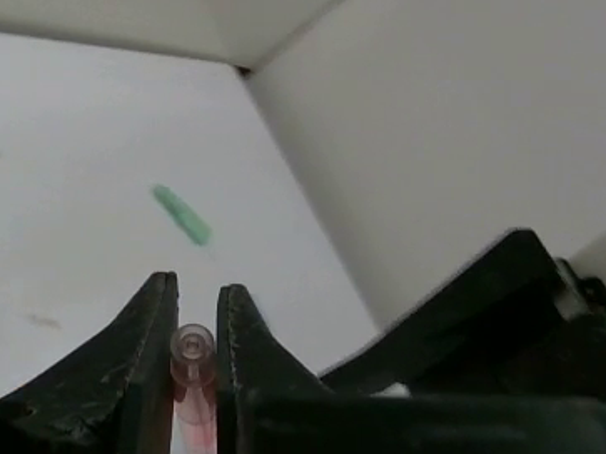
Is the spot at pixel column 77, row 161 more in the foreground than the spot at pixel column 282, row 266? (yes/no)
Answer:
Yes.
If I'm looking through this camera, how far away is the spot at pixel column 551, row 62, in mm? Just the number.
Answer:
905
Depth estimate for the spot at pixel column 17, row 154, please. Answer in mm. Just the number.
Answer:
583
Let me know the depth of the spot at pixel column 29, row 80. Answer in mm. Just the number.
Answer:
641
